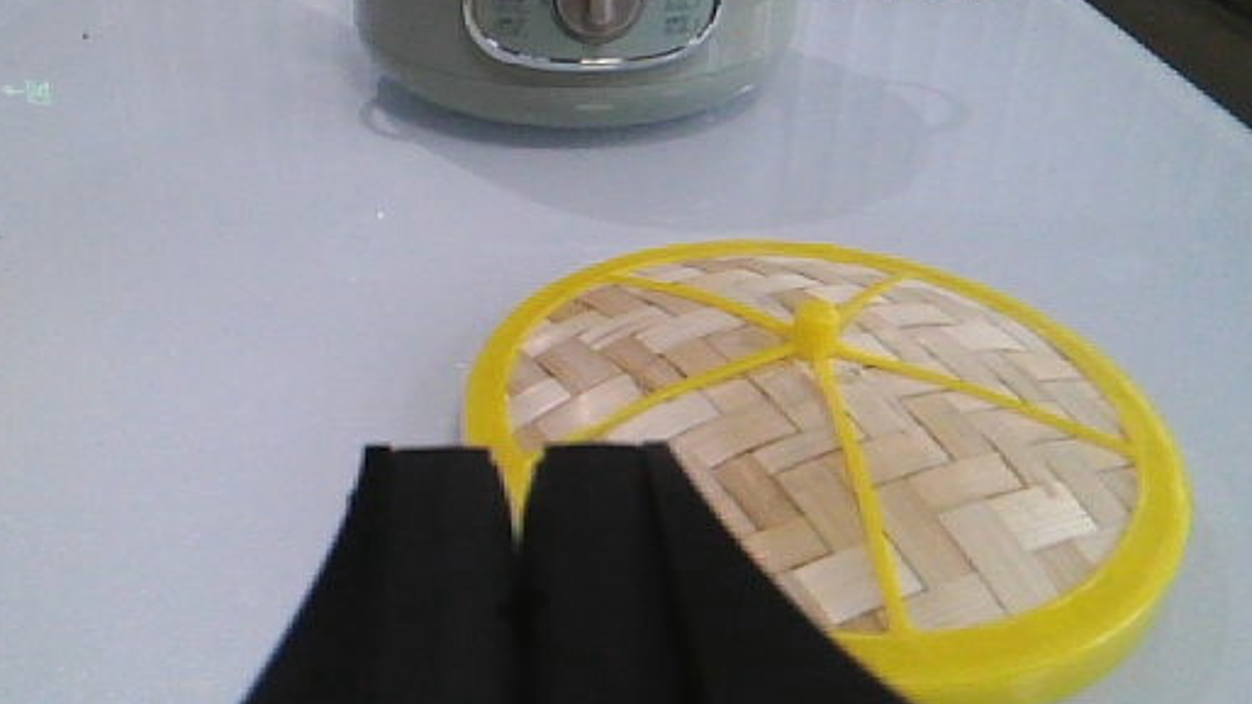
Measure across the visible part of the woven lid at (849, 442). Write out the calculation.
Physical size ≈ 21.4 cm
Edges: (549, 289), (1156, 600)
Apparent size = √((1156 − 549)² + (600 − 289)²) = 682 px
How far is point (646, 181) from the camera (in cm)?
57.9
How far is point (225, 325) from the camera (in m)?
0.466
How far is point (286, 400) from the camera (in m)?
0.423
